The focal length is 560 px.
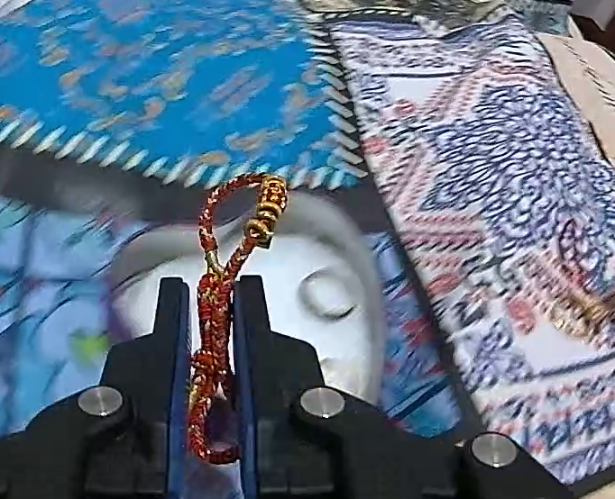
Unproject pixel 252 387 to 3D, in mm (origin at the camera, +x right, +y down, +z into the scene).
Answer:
(-8, 23, 89)

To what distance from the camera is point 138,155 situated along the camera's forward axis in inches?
9.48

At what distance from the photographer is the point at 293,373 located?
0.093m

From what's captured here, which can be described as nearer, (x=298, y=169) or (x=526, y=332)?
(x=526, y=332)

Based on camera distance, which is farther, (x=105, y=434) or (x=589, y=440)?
(x=589, y=440)

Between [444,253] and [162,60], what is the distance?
179mm

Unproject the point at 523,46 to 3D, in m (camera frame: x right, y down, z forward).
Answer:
(0.150, -0.129, 0.336)

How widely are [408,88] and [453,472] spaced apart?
293 mm

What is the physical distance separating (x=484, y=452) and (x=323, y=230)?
0.151 metres

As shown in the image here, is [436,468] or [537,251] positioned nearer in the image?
[436,468]

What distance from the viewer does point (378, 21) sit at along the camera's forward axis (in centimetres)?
36.7

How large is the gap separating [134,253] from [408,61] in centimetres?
24.0

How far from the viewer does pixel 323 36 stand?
33.6cm

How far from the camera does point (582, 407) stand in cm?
18.0

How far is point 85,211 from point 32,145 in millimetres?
39

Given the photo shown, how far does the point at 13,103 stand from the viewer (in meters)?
0.218

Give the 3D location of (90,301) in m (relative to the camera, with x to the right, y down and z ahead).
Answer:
(-0.081, 0.021, 0.199)

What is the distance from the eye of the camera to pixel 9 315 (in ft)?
0.597

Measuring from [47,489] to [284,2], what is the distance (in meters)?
0.413

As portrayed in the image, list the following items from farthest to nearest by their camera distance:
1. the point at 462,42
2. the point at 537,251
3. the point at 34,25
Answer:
1. the point at 462,42
2. the point at 34,25
3. the point at 537,251

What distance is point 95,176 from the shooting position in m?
0.223

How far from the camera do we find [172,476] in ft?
0.236

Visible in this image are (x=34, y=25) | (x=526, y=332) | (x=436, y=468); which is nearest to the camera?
(x=436, y=468)
